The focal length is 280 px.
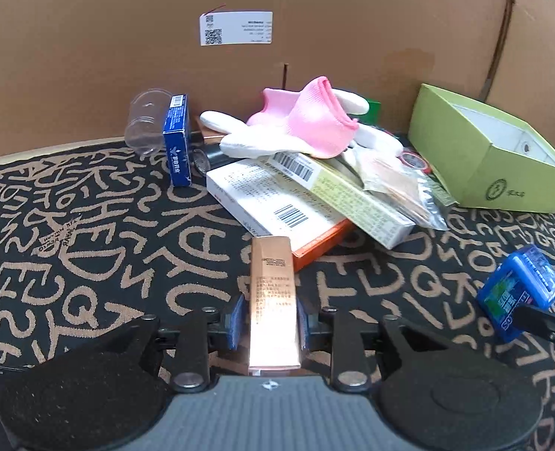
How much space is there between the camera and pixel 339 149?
21.4 cm

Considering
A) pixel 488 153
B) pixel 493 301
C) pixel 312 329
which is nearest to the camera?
pixel 312 329

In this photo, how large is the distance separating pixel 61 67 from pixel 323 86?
0.325 metres

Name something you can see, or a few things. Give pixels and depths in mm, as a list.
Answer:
- copper carton [273, 303]: 130 mm
- patterned bench [87, 247]: 183 mm

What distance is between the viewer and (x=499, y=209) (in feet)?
0.927

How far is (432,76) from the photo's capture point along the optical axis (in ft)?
1.027

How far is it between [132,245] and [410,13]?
0.404 m

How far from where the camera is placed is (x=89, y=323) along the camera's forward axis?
0.462 ft

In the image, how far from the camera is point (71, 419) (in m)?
0.035

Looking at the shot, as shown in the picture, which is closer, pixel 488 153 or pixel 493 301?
pixel 493 301

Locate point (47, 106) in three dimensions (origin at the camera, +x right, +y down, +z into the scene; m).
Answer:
(-0.315, -0.168, 0.257)

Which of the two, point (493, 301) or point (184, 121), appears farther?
point (184, 121)

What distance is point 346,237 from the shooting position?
22.0 centimetres

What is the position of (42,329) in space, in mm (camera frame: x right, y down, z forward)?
(-159, 69, 128)

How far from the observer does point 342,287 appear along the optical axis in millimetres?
185

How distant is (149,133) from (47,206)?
135mm

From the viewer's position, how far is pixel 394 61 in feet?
0.975

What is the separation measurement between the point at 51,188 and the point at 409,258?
364 mm
